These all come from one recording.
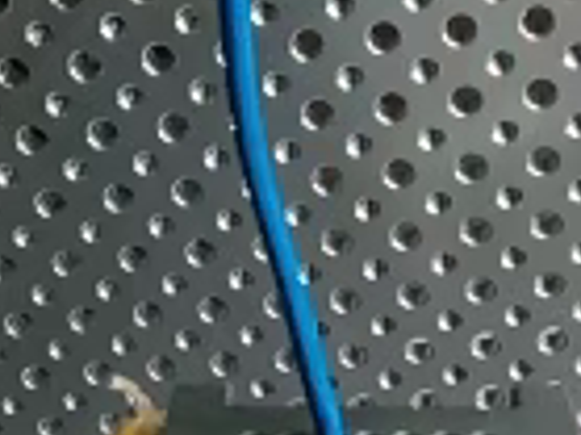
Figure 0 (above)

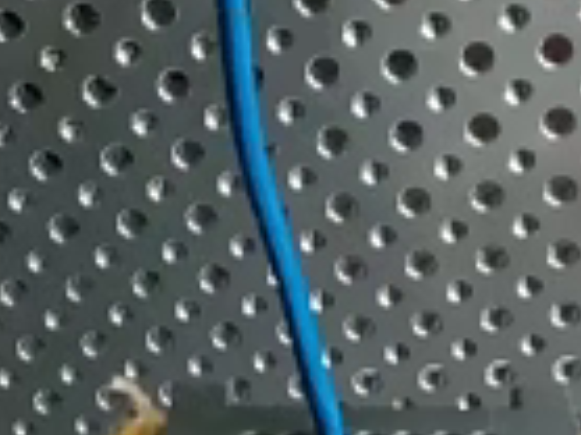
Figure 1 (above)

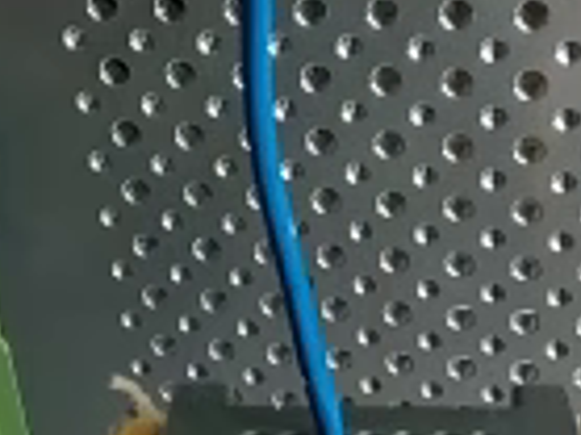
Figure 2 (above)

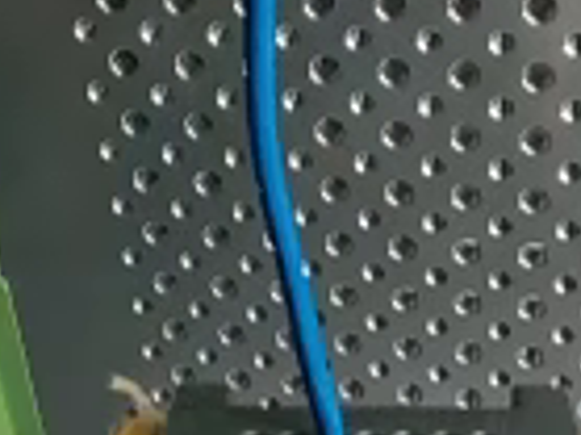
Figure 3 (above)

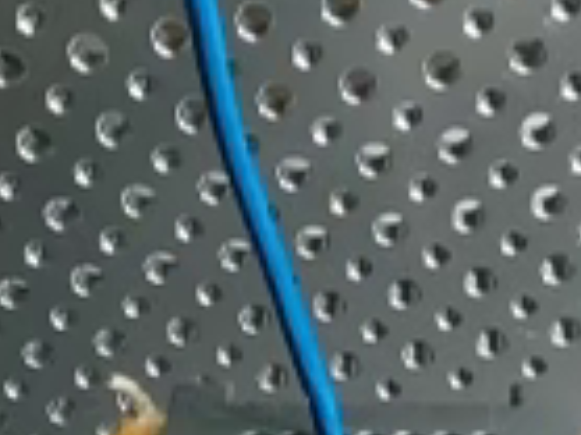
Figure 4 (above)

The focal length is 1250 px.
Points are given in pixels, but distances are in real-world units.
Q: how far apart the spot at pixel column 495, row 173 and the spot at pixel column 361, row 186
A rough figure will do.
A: 3 centimeters
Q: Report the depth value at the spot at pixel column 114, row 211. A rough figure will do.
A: 32 centimeters
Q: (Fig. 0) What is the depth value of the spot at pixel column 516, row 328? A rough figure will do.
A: 37 centimeters
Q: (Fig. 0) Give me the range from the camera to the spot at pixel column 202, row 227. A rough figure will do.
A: 36 centimeters
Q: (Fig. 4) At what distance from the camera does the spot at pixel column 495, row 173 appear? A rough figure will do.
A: 31 centimeters
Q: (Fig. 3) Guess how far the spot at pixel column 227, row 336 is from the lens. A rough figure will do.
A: 43 centimeters
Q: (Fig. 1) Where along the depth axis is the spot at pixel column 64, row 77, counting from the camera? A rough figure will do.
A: 34 centimeters
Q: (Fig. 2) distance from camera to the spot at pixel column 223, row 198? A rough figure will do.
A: 38 centimeters
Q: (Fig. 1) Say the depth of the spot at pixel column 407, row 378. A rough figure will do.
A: 37 centimeters
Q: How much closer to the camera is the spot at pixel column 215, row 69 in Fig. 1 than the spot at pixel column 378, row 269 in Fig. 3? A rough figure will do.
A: 6 centimeters
